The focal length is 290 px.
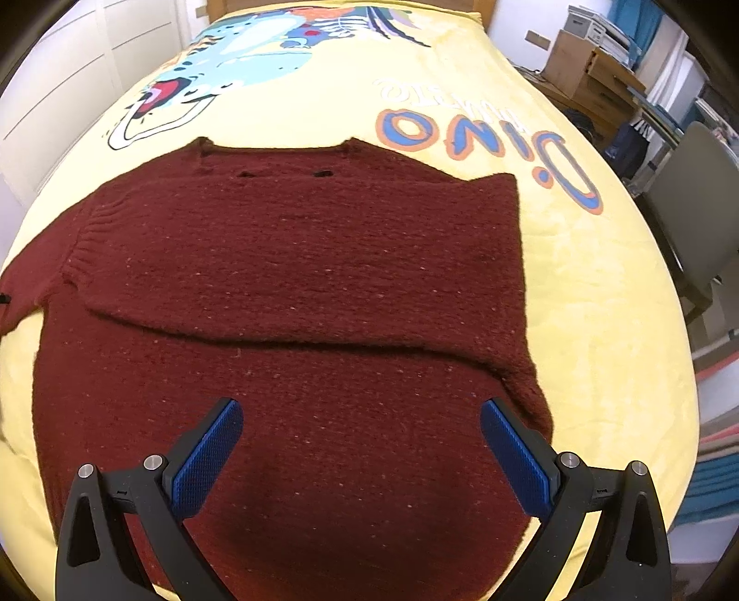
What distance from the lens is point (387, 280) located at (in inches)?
7.96

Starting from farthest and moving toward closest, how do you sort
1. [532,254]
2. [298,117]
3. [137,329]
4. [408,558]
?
[298,117] > [532,254] > [137,329] > [408,558]

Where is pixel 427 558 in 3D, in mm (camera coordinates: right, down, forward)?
(42, 160, 135)

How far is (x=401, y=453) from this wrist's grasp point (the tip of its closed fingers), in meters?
0.06

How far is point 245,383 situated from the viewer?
0.17 meters

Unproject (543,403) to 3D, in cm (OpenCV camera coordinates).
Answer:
(13.1, 6.3, 17.2)

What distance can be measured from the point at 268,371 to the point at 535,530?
0.25m

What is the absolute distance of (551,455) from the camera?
0.07 metres

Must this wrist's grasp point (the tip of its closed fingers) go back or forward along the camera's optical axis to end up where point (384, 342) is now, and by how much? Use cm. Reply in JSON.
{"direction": "forward", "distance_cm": 5.5}

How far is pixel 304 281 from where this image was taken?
0.20 metres

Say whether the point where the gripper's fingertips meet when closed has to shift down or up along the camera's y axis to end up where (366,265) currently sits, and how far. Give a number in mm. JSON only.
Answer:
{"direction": "up", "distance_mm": 74}

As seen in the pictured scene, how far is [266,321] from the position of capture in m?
0.19

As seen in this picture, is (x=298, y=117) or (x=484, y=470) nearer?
(x=484, y=470)

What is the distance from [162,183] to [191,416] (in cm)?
24.8

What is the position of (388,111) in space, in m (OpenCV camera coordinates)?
(0.033, -0.283, 0.318)

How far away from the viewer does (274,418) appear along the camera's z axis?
16.5cm

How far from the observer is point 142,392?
162mm

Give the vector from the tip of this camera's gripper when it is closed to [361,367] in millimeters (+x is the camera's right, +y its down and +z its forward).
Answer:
(-3, -4, 53)

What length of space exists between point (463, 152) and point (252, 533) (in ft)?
1.36

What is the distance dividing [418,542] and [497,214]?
26.2 centimetres

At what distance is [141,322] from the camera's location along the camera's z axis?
181mm

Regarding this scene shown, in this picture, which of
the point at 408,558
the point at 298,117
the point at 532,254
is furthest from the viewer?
the point at 298,117

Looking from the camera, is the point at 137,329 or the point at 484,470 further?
the point at 137,329

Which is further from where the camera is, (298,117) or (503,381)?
(298,117)

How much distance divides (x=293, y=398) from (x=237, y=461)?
58 mm

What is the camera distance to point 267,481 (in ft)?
0.49
